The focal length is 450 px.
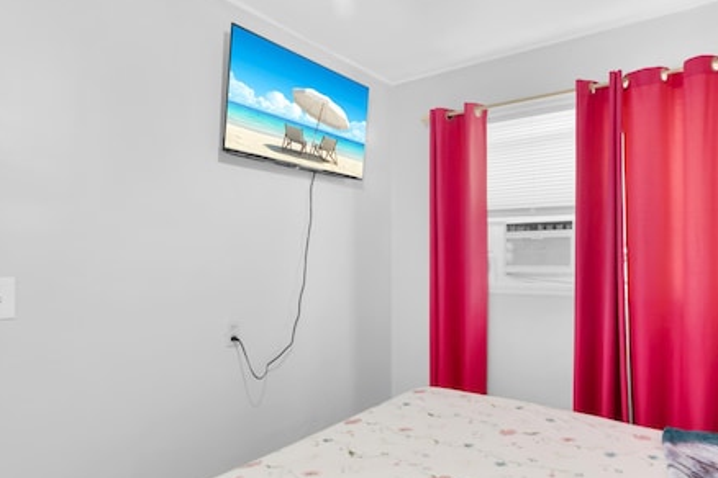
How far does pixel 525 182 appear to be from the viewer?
2.52 meters

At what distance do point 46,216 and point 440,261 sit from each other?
6.14ft

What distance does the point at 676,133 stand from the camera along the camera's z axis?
199 centimetres

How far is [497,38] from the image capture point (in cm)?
244

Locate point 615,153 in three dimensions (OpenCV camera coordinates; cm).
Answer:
(122, -41, 208)

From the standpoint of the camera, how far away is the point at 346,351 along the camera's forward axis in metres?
2.71

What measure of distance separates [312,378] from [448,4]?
2.02 m

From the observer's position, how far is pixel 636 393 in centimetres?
198

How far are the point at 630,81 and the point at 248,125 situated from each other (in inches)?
71.2

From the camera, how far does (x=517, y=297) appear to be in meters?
2.52

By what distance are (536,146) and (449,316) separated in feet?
3.58

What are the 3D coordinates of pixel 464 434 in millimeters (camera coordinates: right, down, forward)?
(380, 700, 1552)

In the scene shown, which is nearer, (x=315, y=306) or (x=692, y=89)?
(x=692, y=89)

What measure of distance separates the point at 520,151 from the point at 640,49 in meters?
0.73

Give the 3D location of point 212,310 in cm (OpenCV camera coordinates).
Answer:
(-64, 32, 204)

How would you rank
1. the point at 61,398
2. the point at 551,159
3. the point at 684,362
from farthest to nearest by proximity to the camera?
the point at 551,159 > the point at 684,362 > the point at 61,398

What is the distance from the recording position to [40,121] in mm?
1594

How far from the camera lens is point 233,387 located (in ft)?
6.88

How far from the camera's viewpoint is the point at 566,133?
2.37 m

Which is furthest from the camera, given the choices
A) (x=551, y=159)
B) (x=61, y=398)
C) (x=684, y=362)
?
(x=551, y=159)

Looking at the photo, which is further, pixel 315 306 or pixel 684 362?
pixel 315 306

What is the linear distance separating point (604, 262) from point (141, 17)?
7.47 feet

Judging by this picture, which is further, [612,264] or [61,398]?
[612,264]
